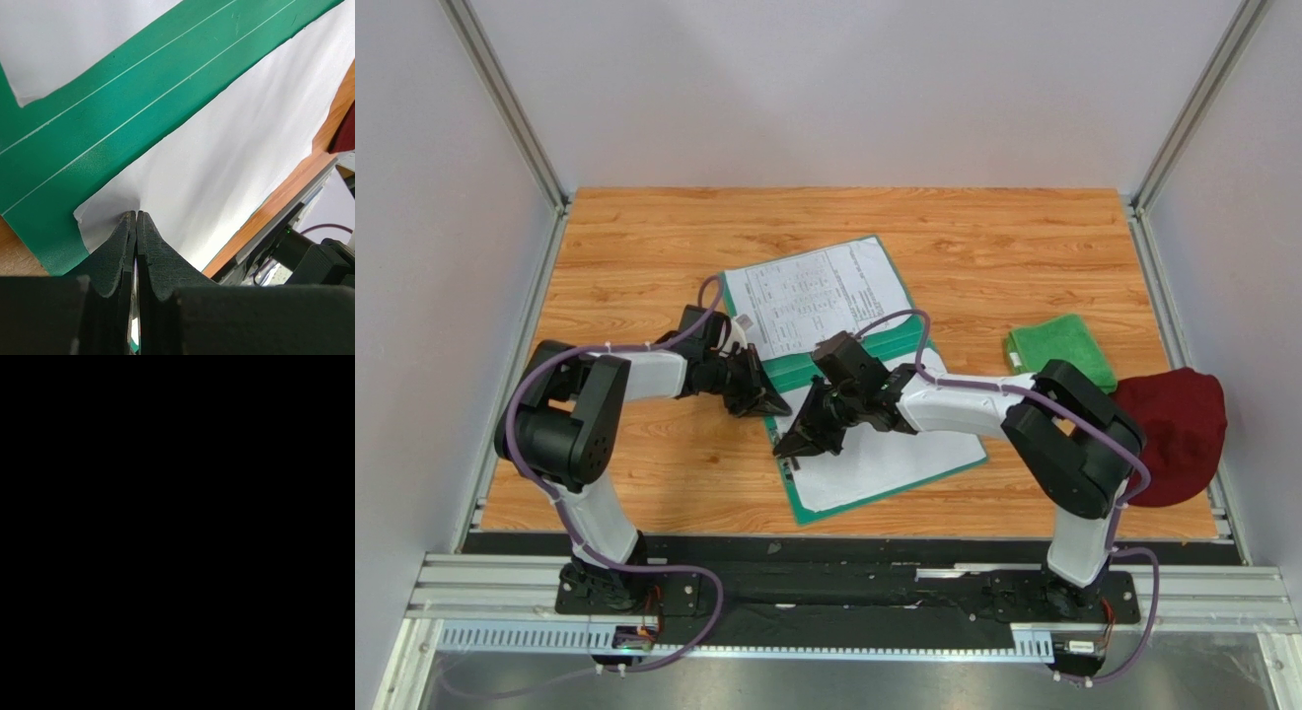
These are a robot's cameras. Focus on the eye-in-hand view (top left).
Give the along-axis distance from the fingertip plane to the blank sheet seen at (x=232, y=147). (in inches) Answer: 2.7 inches.
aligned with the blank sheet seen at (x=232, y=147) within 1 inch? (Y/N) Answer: N.
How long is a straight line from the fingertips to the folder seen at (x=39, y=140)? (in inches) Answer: 2.8 inches.
